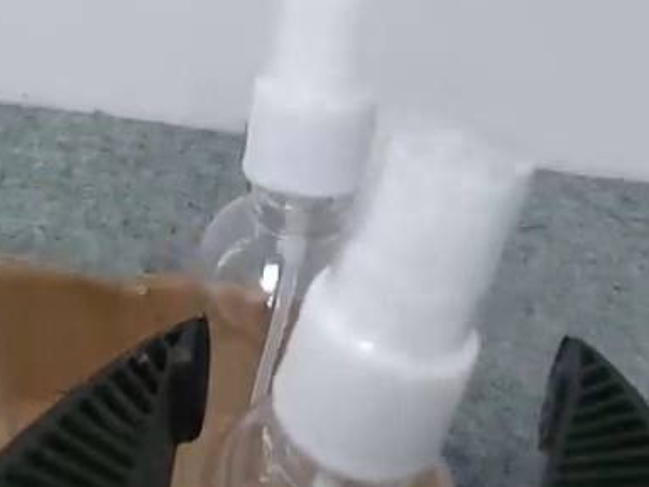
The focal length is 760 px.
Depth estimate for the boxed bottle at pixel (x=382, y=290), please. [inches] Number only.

3.6

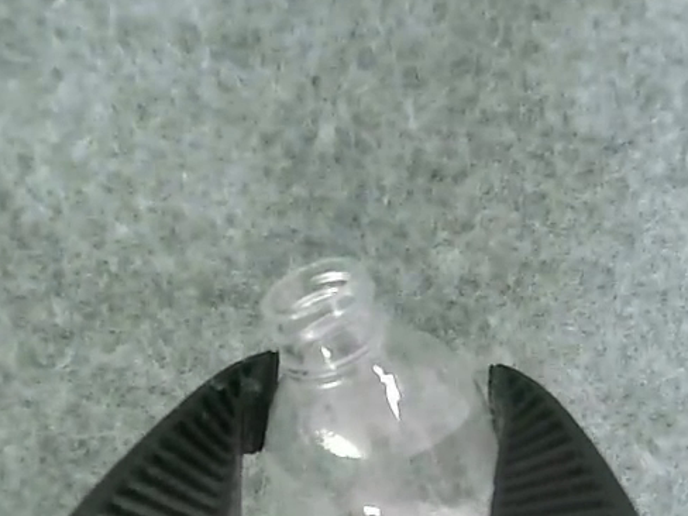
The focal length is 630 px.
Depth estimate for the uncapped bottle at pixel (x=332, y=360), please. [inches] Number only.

5.3

